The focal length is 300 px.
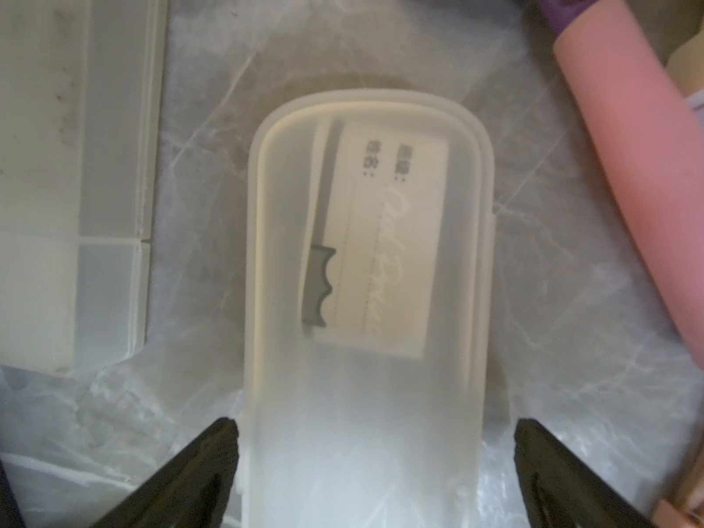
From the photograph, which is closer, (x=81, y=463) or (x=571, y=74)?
(x=571, y=74)

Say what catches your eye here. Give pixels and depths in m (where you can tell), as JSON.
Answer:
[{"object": "frosted pencil case", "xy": [368, 274], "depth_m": 0.105}, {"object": "clear plastic box", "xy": [31, 183]}]

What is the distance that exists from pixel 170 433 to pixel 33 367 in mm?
50

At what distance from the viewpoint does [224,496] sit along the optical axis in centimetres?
9.2

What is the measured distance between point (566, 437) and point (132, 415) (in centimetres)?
16.5

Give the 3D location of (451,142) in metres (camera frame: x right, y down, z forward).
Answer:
(0.034, -0.038, 0.099)

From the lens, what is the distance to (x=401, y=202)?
10.2cm

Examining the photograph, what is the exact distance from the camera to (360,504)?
0.364 feet

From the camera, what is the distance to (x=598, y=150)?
0.284 feet

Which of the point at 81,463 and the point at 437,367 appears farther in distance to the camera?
the point at 81,463

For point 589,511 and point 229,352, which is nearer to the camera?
point 589,511

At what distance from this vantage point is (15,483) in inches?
5.33

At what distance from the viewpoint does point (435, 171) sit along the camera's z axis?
0.100m

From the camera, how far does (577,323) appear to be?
9.6 cm

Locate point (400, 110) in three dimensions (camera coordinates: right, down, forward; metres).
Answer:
(0.017, -0.049, 0.101)

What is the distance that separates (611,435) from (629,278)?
5.0 cm

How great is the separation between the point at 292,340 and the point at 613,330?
110 mm

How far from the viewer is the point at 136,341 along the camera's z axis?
0.389 ft
